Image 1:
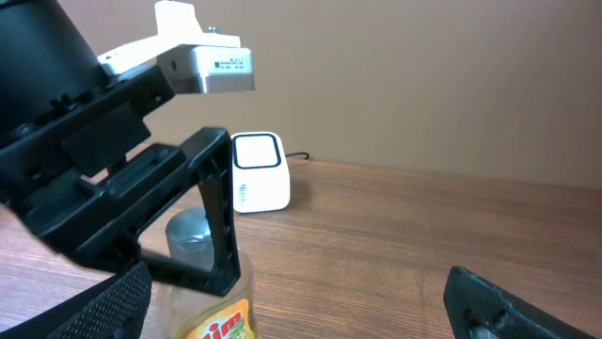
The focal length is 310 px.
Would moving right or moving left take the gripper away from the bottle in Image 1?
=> right
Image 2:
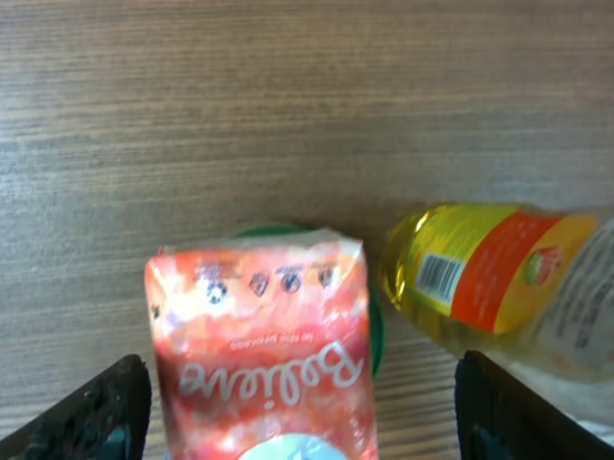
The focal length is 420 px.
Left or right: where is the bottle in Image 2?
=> right
